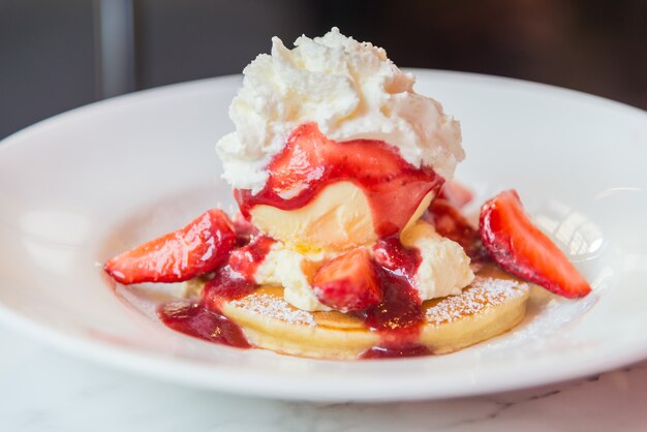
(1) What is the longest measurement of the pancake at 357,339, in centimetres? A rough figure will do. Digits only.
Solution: 9
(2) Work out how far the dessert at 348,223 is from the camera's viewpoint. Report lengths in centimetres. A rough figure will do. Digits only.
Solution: 42
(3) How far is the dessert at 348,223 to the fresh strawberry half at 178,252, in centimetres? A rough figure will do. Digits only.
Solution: 6
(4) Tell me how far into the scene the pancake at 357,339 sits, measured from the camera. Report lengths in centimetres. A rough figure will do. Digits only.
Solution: 40
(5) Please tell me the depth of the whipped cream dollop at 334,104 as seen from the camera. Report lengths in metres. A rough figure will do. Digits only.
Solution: 0.41
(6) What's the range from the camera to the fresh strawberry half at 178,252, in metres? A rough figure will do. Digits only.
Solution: 0.43
